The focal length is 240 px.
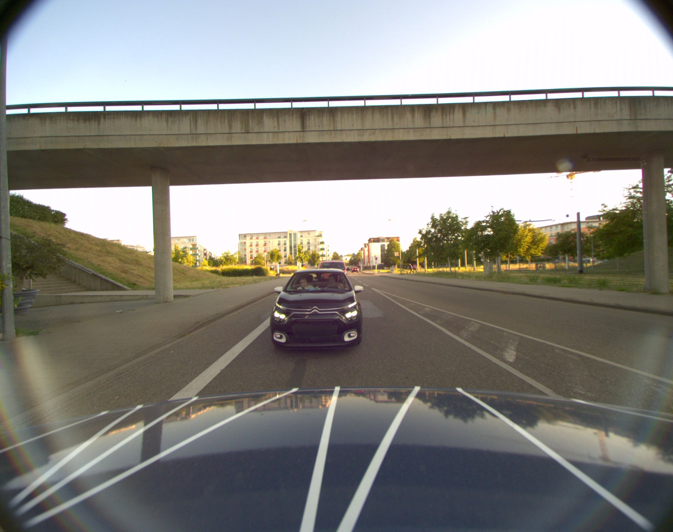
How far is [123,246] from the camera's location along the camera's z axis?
23305 mm

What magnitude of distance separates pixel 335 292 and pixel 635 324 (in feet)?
25.9

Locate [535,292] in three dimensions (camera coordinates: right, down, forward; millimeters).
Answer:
(10226, 1210, 12220)

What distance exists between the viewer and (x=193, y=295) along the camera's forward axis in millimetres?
12791

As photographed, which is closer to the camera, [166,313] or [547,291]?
[166,313]

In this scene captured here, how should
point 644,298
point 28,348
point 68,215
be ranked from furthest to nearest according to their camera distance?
point 68,215, point 644,298, point 28,348

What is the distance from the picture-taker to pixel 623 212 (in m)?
21.4

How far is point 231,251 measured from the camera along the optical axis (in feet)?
234

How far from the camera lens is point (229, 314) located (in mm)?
7772

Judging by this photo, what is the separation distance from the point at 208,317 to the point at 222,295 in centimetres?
561

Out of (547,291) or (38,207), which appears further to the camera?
(38,207)

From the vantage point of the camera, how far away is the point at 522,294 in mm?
11515

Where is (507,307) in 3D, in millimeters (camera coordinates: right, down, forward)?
(6487, 1462, 9008)

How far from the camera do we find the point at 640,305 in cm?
820

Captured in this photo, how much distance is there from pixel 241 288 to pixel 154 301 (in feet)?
19.1

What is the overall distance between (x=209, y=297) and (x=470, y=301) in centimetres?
1226

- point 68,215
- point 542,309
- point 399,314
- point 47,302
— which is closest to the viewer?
point 399,314

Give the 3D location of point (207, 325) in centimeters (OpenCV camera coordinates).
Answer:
(-355, 154, 643)

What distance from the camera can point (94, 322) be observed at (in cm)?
697

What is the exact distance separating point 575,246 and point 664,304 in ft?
86.3

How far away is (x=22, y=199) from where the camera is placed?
57.6 ft

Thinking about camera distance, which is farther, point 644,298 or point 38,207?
point 38,207

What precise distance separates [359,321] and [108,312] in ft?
33.0
